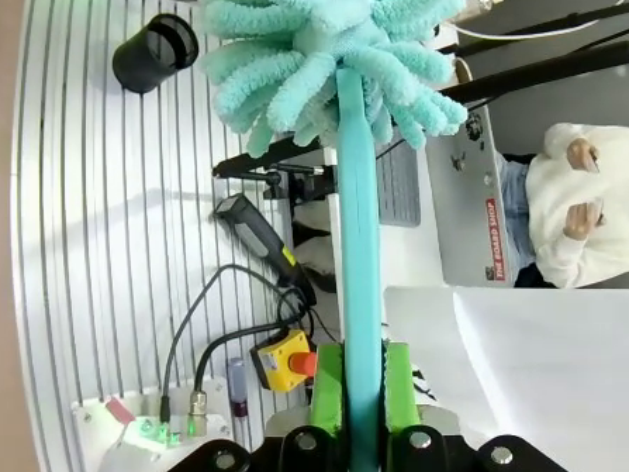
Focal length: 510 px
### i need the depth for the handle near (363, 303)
0.126 m

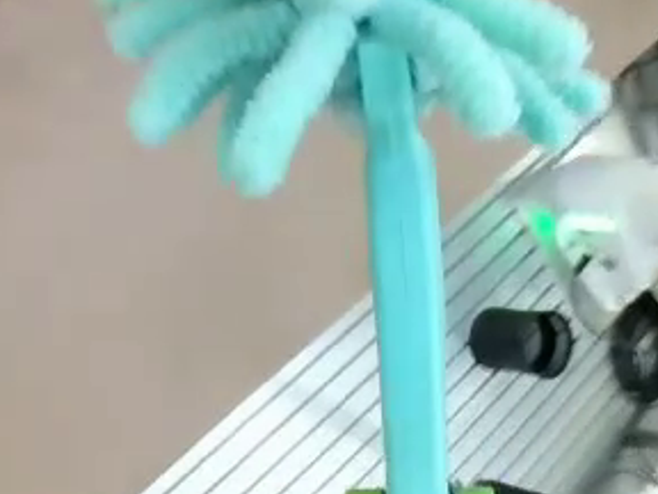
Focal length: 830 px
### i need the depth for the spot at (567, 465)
1.084 m

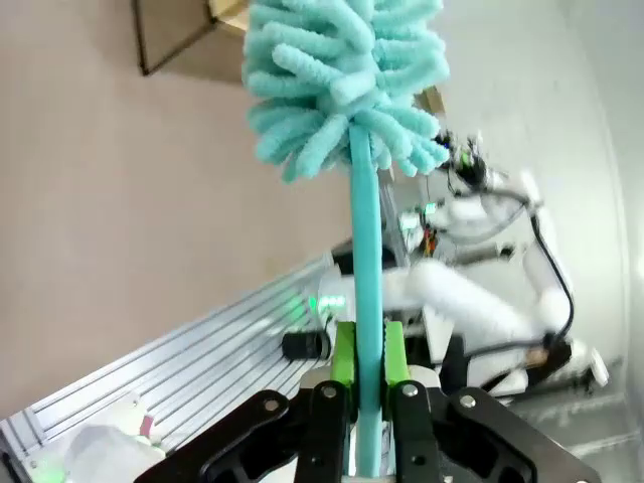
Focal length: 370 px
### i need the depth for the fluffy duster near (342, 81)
0.115 m

